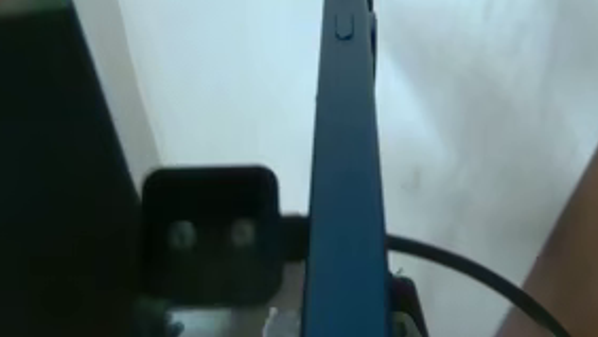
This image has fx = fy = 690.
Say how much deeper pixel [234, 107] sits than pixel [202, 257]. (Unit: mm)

241 millimeters.

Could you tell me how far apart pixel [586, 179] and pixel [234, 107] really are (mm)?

355 millimeters.

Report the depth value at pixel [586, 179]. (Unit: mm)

625 millimeters.

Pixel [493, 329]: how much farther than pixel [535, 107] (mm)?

403 millimeters.

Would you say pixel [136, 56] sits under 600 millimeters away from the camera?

Yes.

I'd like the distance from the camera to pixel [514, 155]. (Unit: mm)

581 millimeters.

